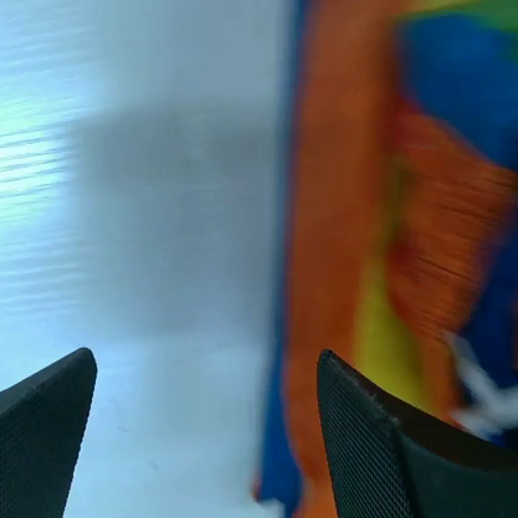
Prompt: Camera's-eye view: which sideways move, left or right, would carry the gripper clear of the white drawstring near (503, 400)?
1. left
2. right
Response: 1. left

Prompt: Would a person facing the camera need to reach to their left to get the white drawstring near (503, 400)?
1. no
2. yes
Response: 2. yes

